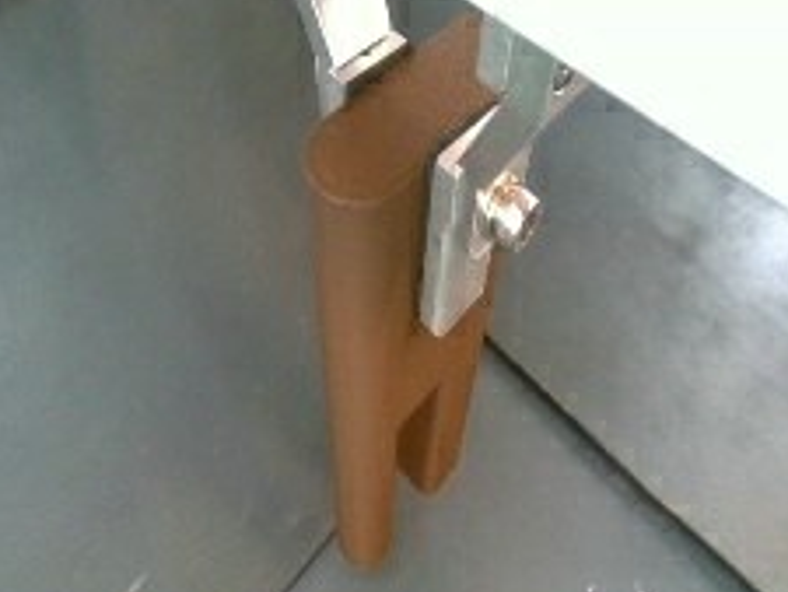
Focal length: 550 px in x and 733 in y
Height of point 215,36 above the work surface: 13.8 centimetres
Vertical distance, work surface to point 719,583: 0.0 centimetres
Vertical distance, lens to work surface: 27.2 centimetres
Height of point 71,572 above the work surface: 6.2 centimetres
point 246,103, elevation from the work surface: 12.1 centimetres
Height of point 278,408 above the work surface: 5.1 centimetres
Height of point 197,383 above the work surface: 7.3 centimetres
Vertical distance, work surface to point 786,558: 2.4 centimetres
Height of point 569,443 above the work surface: 0.0 centimetres
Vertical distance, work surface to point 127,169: 12.5 centimetres
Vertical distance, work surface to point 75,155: 13.4 centimetres
